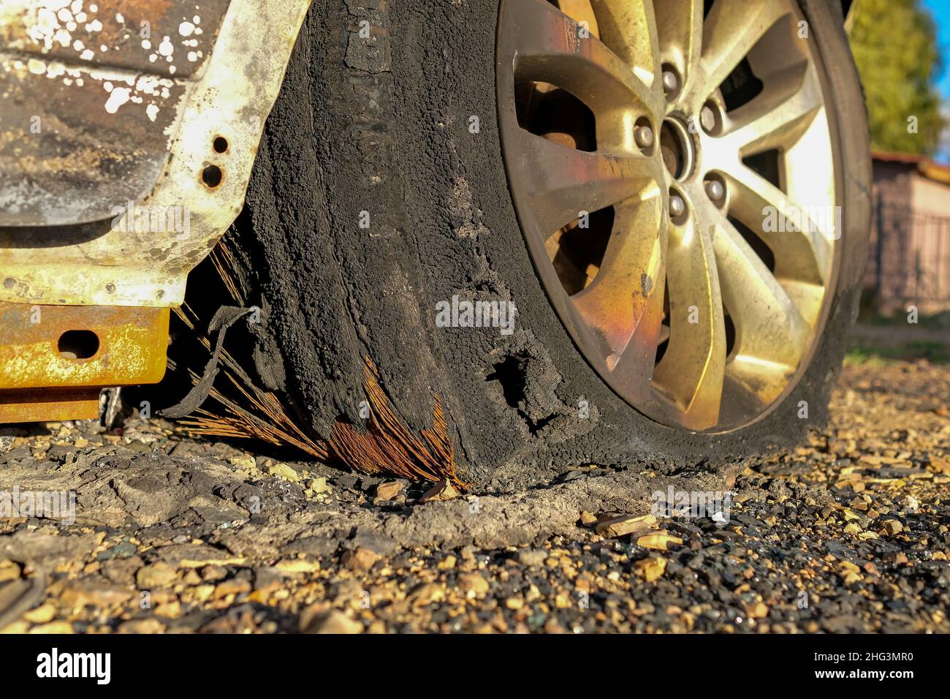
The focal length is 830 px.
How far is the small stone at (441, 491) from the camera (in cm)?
50.0
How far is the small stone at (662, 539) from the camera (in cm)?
46.3
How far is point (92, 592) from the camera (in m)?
0.370
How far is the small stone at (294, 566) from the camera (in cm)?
40.7
